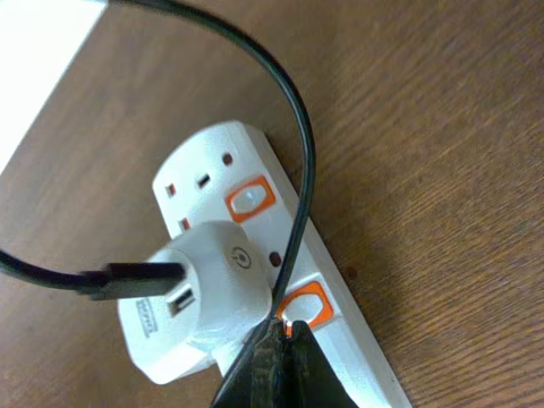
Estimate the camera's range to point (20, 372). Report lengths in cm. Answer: 34.0
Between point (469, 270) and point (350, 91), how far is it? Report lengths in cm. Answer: 9.7
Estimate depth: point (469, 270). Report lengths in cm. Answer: 13.7
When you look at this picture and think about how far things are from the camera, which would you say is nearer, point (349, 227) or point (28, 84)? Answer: point (349, 227)
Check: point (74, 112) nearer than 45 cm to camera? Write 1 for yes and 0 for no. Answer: 1
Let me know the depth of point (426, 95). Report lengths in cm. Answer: 15.4
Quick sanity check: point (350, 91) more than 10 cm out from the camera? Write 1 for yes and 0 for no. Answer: 1
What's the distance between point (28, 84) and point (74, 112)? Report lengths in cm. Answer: 5.8
